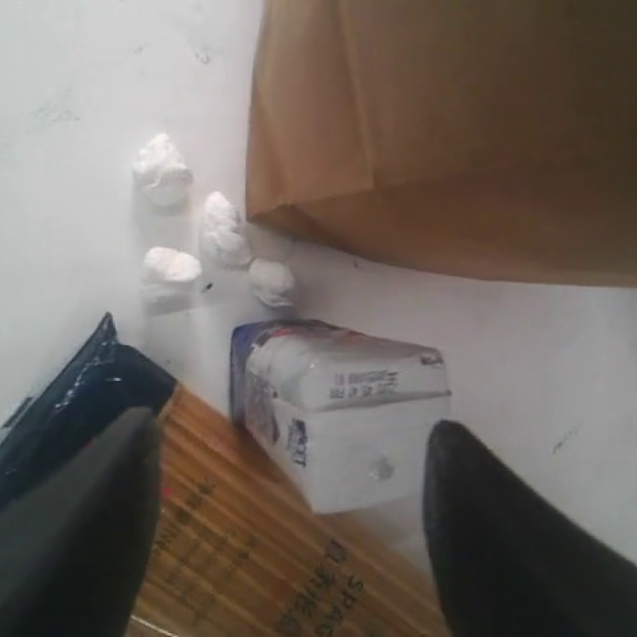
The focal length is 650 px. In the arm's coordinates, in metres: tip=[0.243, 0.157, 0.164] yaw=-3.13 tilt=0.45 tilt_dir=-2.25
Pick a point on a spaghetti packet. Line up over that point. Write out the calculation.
Spaghetti packet: pixel (260, 559)
Where the gripper would land: (180, 358)
Error right in the image ≈ 0.028 m
Error up in the image ≈ -0.073 m
Image right, in the arm's axes = (cos(yaw), sin(yaw)) = (cos(-3.13), sin(-3.13)) = (-1.000, -0.012)
Image up, in the arm's axes = (-sin(yaw), cos(yaw)) = (0.012, -1.000)
Move = error right × image right + error up × image up = 0.028 × (-1.000, -0.012) + (-0.073) × (0.012, -1.000) = (-0.029, 0.073) m
New position = tip + move = (0.243, 0.157) + (-0.029, 0.073) = (0.214, 0.230) m
Length of the move = √((-0.029)² + 0.073²) = 0.079 m
Lined up before moving (within 0.02 m)? 0.079 ≥ 0.02, so no
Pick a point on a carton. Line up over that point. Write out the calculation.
Carton: pixel (339, 410)
Where the gripper would land: (180, 358)
Error right in the image ≈ 0.024 m
Error up in the image ≈ 0.001 m
Image right, in the arm's axes = (cos(yaw), sin(yaw)) = (cos(-3.13), sin(-3.13)) = (-1.000, -0.012)
Image up, in the arm's axes = (-sin(yaw), cos(yaw)) = (0.012, -1.000)
Move = error right × image right + error up × image up = 0.024 × (-1.000, -0.012) + 0.001 × (0.012, -1.000) = (-0.024, -0.001) m
New position = tip + move = (0.243, 0.157) + (-0.024, -0.001) = (0.219, 0.156) m
Length of the move = √((-0.024)² + (-0.001)²) = 0.024 m
Lined up before moving (within 0.02 m)? 0.024 ≥ 0.02, so no
